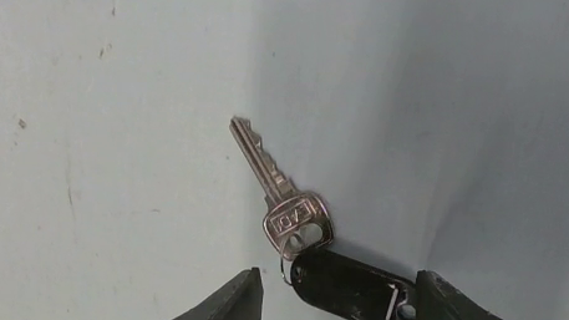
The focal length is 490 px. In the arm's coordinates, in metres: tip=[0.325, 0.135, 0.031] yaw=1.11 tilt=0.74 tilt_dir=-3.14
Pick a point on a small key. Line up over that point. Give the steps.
Small key: at (299, 224)
Spot straight below the gripper: (350, 269)
Error right in the image: about -0.021 m
Error up in the image: about 0.012 m
Image right, in the arm's axes = (cos(yaw), sin(yaw)) = (cos(1.11), sin(1.11)) = (0.445, 0.896)
Image up, in the arm's axes = (-sin(yaw), cos(yaw)) = (-0.896, 0.445)
Move = error right * image right + error up * image up = -0.021 * (0.445, 0.896) + 0.012 * (-0.896, 0.445) = (-0.020, -0.013) m
New position = tip + move = (0.325, 0.135) + (-0.020, -0.013) = (0.305, 0.122) m
Length of the move = sqrt((-0.020)^2 + (-0.013)^2) = 0.024 m
Lined up already (within 0.02 m)? 0.024 >= 0.02, so no
